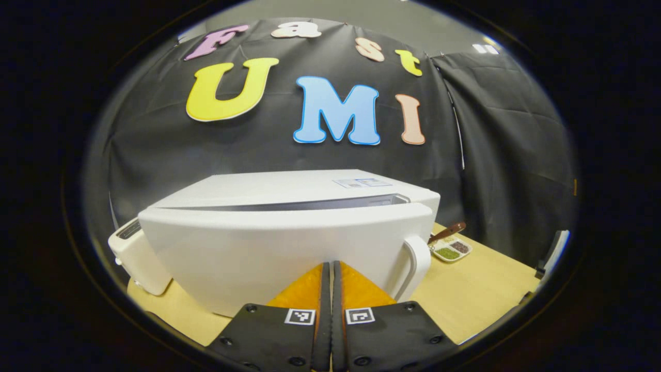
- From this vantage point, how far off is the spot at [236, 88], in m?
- 0.415 meters.
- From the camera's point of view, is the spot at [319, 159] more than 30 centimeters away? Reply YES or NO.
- YES.
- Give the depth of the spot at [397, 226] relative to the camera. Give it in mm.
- 147 millimeters.
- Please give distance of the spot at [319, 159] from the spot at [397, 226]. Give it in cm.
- 48.0 centimeters.
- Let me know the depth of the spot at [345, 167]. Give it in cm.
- 62.3 centimeters.
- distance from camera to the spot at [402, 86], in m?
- 0.671 meters.
